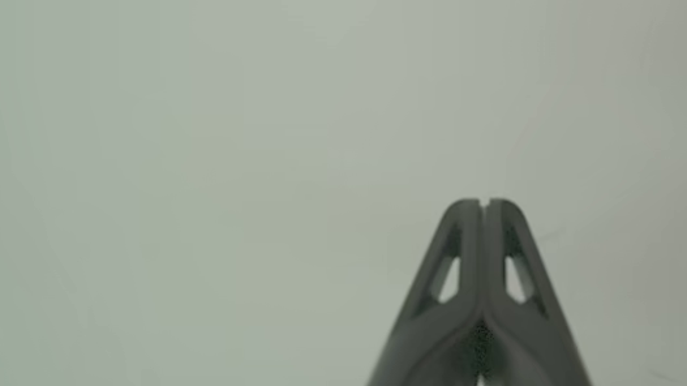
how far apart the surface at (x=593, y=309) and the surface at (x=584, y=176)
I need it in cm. 18.3
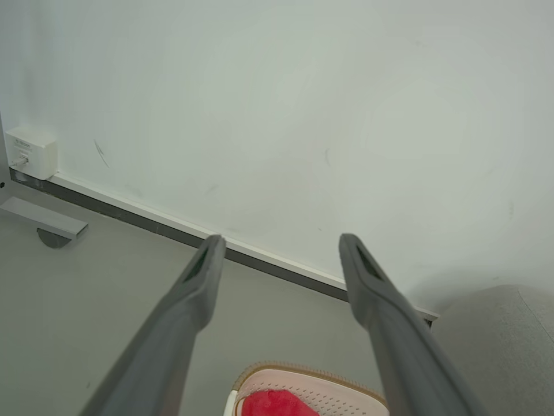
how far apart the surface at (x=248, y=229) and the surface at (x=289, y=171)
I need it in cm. 19.6
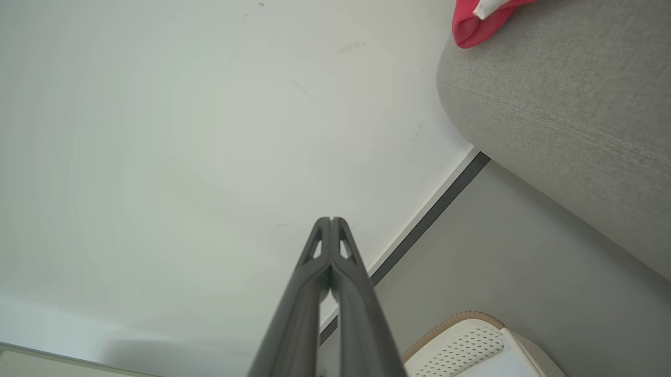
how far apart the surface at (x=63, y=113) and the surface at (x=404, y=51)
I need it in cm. 67.1
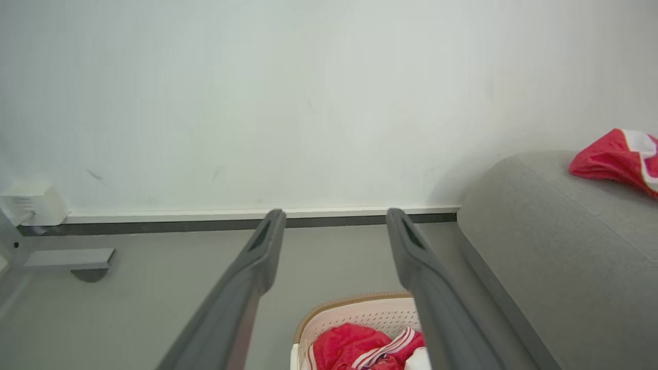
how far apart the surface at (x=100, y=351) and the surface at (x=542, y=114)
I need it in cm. 114.7
